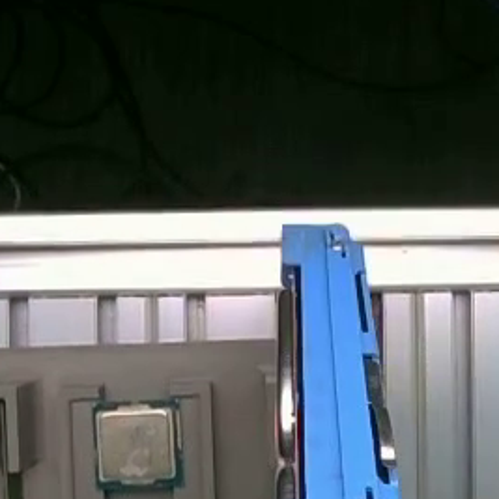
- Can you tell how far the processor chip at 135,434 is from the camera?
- The camera is separated from the processor chip at 135,434 by 31.3cm.
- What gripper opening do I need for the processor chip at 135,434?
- The processor chip at 135,434 has a width of 3.3cm.
